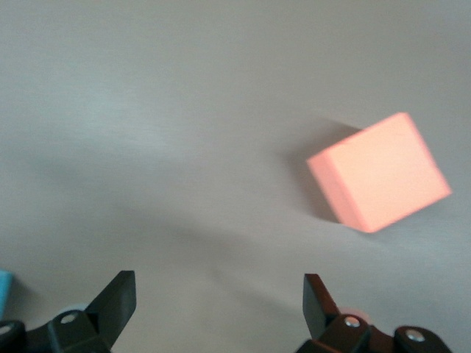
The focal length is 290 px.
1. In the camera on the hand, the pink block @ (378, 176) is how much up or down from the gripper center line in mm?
Looks like 63 millimetres up.
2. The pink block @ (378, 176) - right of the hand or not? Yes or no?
Yes.
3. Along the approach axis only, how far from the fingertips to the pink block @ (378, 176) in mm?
23 millimetres more.
